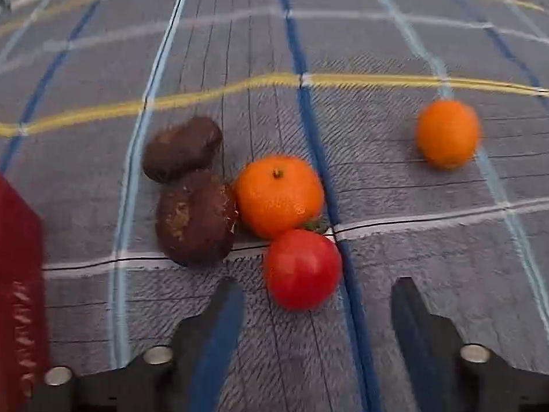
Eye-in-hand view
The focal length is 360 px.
<question>To make the tangerine at (278, 191)'s bounding box enclose the dark brown fruit at (187, 147) as well, do you extend it on the left or right side? Return JSON.</question>
<answer>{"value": "left"}</answer>
<question>Is the dark brown fruit at (187, 147)'s center x pixel coordinate greater than the round red tomato at (300, 262)'s? Return JSON.</question>
<answer>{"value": "no"}</answer>
